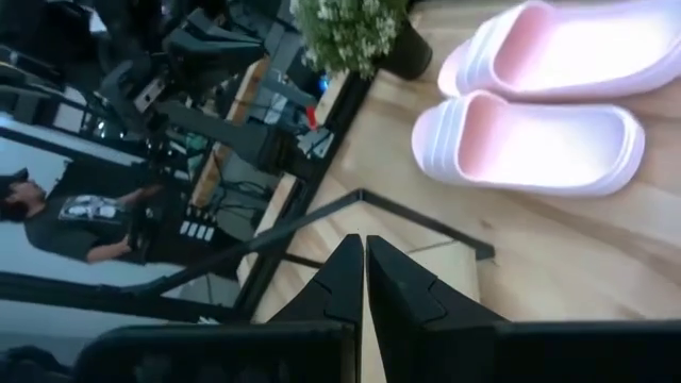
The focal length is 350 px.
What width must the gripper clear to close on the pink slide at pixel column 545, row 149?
I'd put it at 3.4in.
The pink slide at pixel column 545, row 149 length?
Estimated 9.6in.
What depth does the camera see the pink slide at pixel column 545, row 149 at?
It's 12.3in away.
